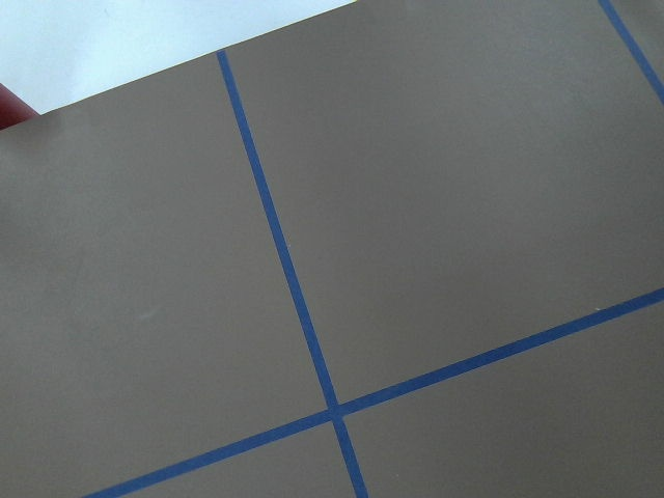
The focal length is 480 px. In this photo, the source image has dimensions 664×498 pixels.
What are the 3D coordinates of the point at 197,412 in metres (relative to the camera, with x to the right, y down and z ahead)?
(-0.122, 0.147, 0.437)

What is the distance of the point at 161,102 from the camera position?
1.728 ft

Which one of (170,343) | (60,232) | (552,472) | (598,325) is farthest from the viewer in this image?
(60,232)

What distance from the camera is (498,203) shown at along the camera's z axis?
1.511 feet

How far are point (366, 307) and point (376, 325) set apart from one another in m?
0.018

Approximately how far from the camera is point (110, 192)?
504 millimetres

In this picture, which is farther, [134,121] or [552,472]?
[134,121]

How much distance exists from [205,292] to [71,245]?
0.154m

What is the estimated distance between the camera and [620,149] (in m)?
0.463

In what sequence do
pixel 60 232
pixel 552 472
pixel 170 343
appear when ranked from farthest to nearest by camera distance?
pixel 60 232 > pixel 170 343 > pixel 552 472

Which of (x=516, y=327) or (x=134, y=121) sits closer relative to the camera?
(x=516, y=327)

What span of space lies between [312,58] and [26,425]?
46.3 centimetres

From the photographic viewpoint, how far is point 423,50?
1.679 ft

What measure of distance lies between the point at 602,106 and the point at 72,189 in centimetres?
55.0

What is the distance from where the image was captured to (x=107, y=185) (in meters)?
0.507

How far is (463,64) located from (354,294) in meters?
0.267

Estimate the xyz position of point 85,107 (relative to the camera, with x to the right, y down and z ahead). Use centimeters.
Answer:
(-27.4, -16.0, 53.5)

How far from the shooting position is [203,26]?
0.673 m

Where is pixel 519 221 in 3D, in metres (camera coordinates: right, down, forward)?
(0.177, -0.028, 0.454)

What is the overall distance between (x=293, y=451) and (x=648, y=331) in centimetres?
32.7

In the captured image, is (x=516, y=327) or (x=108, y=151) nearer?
(x=516, y=327)

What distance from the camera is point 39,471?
17.18 inches

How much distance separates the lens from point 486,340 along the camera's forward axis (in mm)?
429
